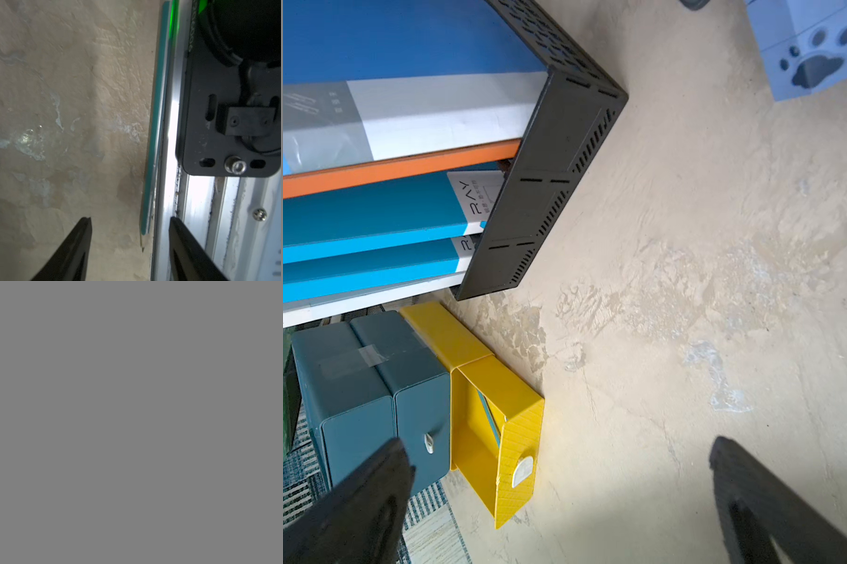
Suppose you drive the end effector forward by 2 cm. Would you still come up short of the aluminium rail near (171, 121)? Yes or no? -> Yes.
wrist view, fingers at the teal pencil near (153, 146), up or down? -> Looks like up.
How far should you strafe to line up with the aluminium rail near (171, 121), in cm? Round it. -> 3 cm right, roughly.
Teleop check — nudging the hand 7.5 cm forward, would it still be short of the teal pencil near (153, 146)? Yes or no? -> No.
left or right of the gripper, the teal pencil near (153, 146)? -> Right, judging by the image.
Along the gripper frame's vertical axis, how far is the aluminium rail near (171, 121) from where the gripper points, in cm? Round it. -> Just 5 cm up.
